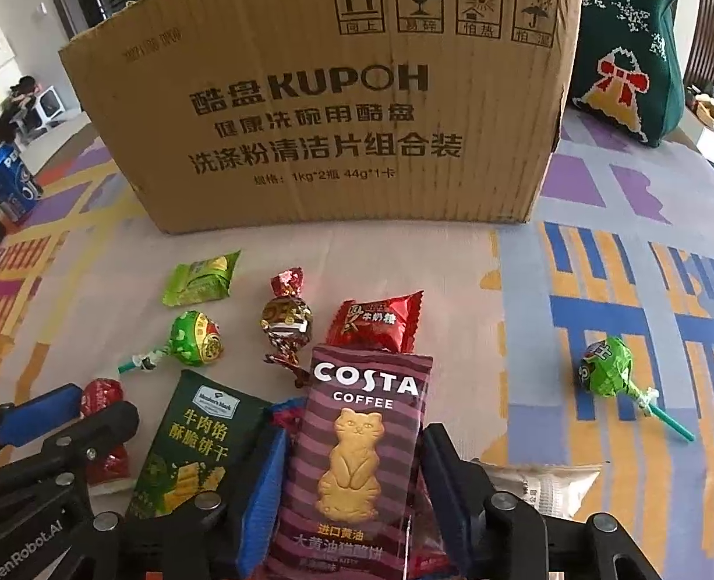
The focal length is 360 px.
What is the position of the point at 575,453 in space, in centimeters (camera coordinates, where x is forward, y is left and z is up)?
(11.4, -8.9, -6.3)

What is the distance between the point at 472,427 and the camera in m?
0.128

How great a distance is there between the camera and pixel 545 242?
180mm

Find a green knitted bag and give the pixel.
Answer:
(629,39)

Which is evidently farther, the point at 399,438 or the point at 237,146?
the point at 237,146

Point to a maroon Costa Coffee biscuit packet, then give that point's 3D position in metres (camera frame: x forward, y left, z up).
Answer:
[359,459], at (0.100, -0.001, -0.051)

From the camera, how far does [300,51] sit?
117mm

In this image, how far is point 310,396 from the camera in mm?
116

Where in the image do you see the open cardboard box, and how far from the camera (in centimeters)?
[338, 109], 14.0 centimeters

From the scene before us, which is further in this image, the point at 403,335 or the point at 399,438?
the point at 403,335

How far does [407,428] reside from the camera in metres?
0.107

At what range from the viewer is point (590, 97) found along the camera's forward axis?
24.7cm

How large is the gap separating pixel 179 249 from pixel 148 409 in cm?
10.4

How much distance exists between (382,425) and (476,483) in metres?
0.039

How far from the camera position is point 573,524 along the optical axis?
6.0cm

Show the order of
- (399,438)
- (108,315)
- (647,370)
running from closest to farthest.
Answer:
(399,438)
(647,370)
(108,315)

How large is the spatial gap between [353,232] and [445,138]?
0.073 metres

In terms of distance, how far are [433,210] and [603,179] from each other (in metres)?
0.151

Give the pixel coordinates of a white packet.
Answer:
[548,482]

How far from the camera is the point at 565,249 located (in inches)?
6.94

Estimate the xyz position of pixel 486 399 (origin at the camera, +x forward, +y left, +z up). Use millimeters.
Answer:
(134, -53, -43)
